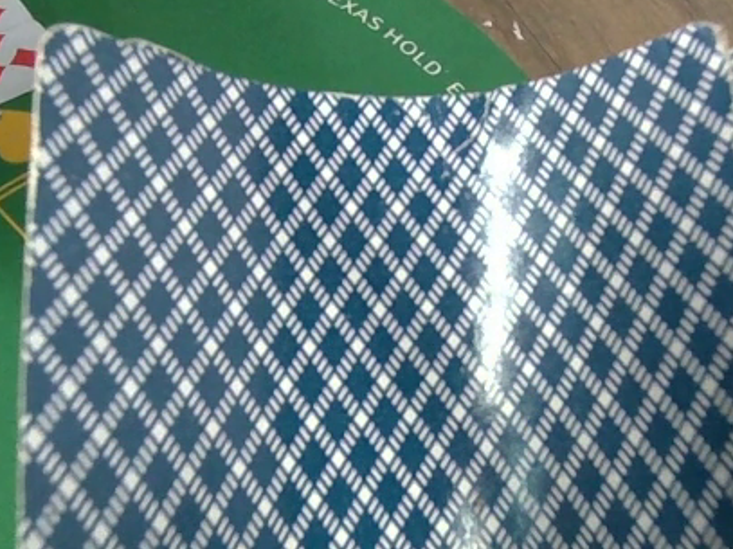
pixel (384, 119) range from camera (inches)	2.6
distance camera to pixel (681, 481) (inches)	2.0
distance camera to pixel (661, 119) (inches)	2.2
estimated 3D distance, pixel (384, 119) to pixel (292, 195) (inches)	0.5
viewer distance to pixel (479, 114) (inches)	2.6
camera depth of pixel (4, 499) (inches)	10.6
